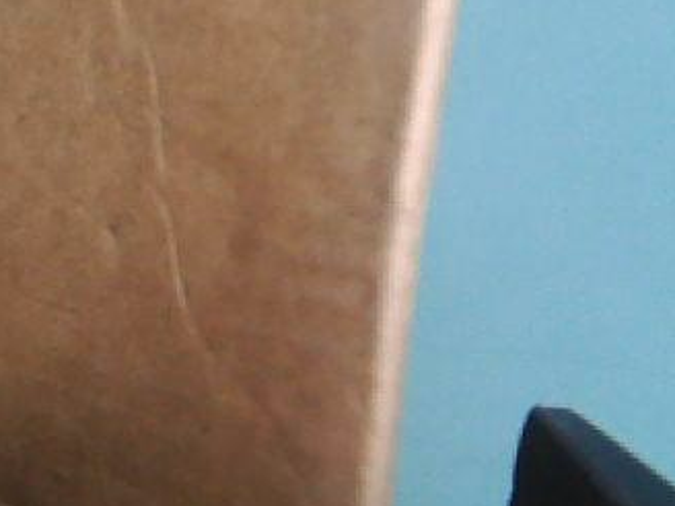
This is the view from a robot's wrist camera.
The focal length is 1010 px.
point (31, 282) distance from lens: 12 centimetres
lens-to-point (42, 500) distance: 12 centimetres
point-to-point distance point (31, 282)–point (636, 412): 14 centimetres
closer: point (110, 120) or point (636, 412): Point (110, 120)
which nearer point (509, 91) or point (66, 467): Point (66, 467)
